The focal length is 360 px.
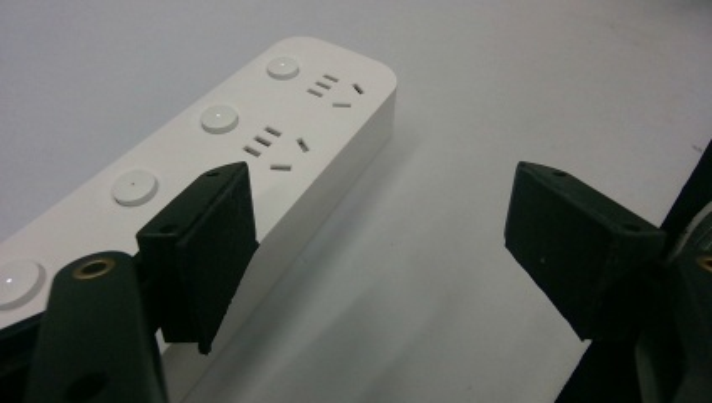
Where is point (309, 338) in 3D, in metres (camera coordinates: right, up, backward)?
(-0.015, -0.048, -0.126)

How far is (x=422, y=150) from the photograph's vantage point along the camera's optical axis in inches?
7.22

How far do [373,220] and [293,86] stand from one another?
6.9 centimetres

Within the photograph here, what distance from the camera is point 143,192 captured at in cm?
12.1

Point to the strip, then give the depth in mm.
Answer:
(252,151), 139 mm

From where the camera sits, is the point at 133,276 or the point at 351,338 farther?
the point at 351,338

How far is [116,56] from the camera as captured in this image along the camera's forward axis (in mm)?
225

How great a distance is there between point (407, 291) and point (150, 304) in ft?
0.302

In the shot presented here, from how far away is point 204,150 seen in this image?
0.449ft

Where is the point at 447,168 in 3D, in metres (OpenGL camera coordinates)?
(0.045, 0.016, -0.176)

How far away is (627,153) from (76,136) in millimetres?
281

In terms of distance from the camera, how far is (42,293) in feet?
0.334

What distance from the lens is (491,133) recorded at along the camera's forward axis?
192 millimetres

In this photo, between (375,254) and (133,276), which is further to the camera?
(375,254)

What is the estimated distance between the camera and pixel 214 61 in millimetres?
225

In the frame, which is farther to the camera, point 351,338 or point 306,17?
point 306,17

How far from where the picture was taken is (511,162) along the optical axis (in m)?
0.180

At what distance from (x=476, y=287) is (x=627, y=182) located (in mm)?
101
